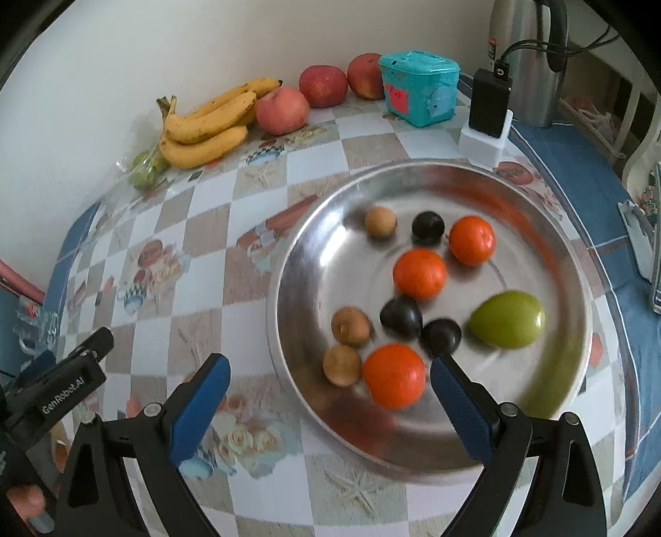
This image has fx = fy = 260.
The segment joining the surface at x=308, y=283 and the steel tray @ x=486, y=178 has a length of 17 cm.
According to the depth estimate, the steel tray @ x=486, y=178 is 18 cm from the camera.
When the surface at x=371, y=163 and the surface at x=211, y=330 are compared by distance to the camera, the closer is the surface at x=211, y=330.
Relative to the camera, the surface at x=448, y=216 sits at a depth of 20 cm.
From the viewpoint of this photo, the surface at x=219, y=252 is 24 cm away.
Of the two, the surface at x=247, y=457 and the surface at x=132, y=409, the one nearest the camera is the surface at x=247, y=457.
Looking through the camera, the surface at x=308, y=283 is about 19 cm away.
